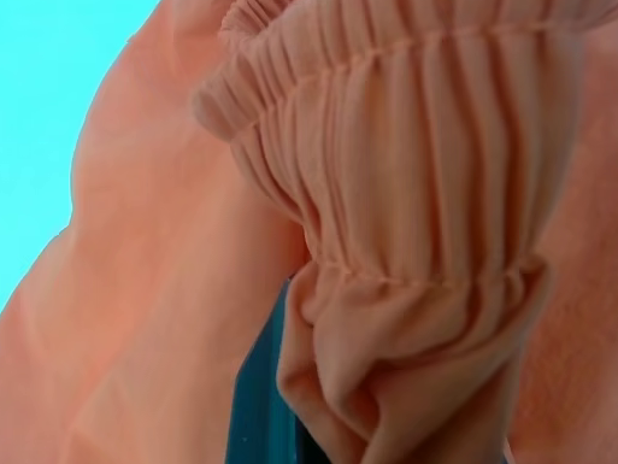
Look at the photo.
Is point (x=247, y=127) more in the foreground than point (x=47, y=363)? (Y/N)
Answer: Y.
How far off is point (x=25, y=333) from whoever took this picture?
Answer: ~13.5 centimetres.
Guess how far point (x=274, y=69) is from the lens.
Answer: ~6.7 centimetres.
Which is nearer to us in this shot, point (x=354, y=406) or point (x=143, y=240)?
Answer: Point (x=354, y=406).
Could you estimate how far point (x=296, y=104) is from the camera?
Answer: ~6.6 centimetres.
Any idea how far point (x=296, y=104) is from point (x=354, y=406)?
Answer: ~4.1 centimetres.
